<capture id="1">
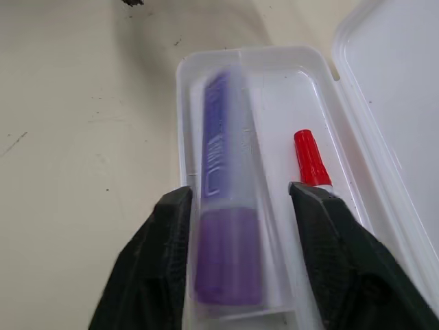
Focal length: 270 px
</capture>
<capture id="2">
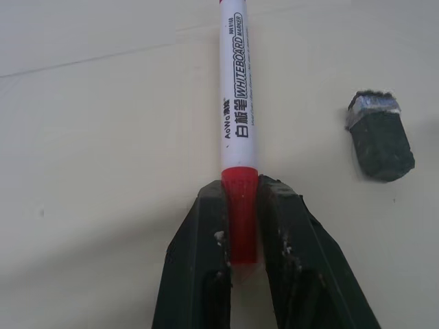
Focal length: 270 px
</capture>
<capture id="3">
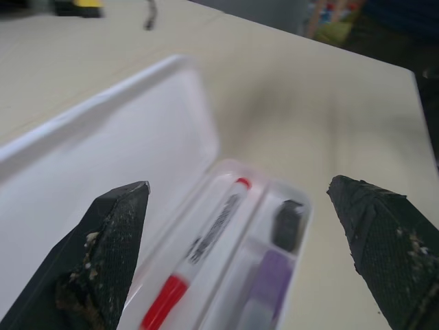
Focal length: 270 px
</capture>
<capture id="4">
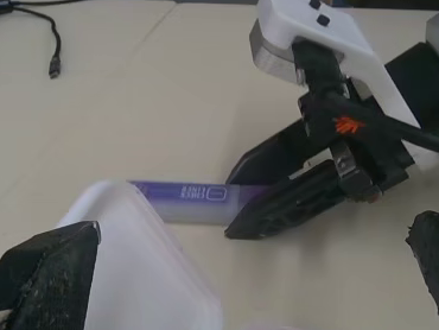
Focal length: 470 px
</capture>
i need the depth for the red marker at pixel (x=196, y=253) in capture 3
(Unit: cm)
18.3 cm
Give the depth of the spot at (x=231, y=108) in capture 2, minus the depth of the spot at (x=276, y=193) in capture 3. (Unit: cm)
-12.7 cm
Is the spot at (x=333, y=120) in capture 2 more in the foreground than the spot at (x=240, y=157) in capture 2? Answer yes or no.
no
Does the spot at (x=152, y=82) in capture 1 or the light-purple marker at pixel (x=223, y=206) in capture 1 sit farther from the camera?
the spot at (x=152, y=82) in capture 1
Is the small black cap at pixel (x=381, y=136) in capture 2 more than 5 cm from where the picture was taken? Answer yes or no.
yes
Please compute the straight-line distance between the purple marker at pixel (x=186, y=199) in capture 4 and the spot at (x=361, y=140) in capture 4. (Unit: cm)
10.8 cm
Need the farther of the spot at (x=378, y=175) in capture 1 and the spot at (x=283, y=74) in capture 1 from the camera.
the spot at (x=283, y=74) in capture 1
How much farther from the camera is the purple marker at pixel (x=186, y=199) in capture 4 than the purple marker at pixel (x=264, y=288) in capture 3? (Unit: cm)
11.2 cm
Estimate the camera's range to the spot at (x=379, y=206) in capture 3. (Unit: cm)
7.5 cm
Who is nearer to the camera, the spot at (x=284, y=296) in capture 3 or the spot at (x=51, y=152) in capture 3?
the spot at (x=51, y=152) in capture 3
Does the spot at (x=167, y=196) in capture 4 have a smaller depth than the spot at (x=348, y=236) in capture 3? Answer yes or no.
no
